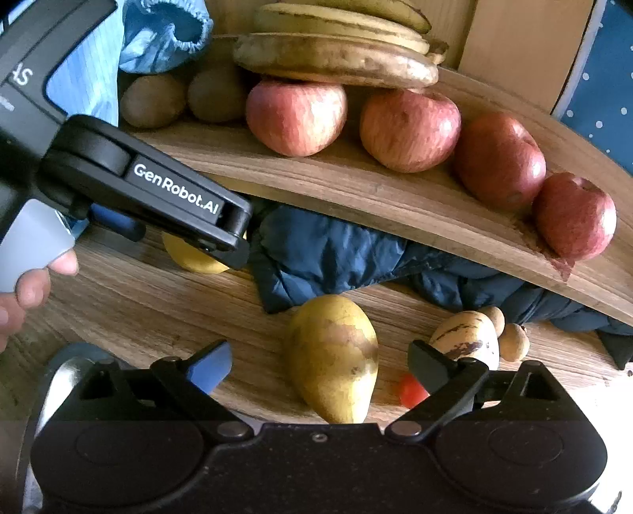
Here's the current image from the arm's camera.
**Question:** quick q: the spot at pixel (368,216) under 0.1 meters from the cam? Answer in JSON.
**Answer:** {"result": false}

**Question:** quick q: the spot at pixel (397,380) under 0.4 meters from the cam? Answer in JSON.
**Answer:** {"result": true}

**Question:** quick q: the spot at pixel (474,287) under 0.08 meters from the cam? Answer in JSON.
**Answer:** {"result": false}

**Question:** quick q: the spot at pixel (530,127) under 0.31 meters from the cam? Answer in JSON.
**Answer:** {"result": true}

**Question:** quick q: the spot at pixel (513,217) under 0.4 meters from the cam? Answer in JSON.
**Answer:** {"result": true}

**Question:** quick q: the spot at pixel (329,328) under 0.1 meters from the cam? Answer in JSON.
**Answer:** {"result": false}

